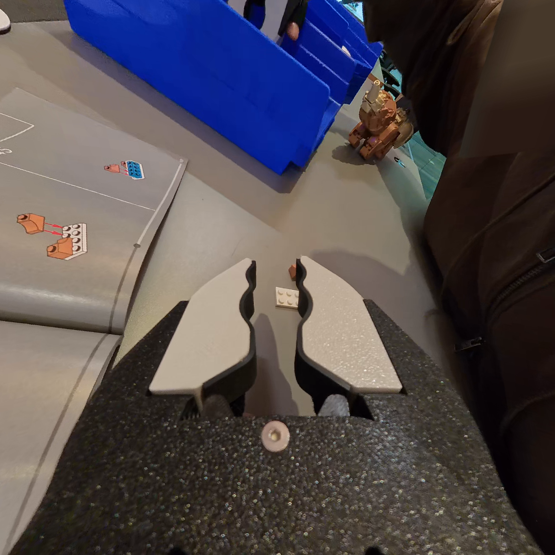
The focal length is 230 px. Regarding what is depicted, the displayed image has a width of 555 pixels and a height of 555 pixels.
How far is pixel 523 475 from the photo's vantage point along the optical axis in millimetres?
184

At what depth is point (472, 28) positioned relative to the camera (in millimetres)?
285

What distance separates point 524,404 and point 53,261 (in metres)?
0.335

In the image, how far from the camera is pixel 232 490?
4.2 centimetres

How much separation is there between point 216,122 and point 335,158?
0.691 feet

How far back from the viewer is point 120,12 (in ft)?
0.704

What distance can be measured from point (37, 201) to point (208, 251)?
98mm

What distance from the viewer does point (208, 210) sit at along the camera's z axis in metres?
0.208

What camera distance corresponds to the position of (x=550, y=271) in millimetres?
188

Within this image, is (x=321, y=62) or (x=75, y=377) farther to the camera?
(x=321, y=62)

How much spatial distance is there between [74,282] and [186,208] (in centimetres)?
10.7

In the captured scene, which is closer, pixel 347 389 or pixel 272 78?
pixel 347 389

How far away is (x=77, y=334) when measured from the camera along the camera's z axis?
0.111m

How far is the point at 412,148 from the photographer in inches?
147.81

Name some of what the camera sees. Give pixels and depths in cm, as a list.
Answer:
- white plate (286, 297): 19.4 cm
- grey desk (216, 228): 20.1 cm
- open instruction booklet (75, 210): 13.1 cm

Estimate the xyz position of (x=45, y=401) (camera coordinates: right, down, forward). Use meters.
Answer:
(-0.087, 0.047, 0.088)

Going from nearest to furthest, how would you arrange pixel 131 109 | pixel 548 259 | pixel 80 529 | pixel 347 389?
pixel 80 529 → pixel 347 389 → pixel 548 259 → pixel 131 109

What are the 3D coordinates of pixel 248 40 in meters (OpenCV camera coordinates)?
(-0.025, -0.201, 0.197)
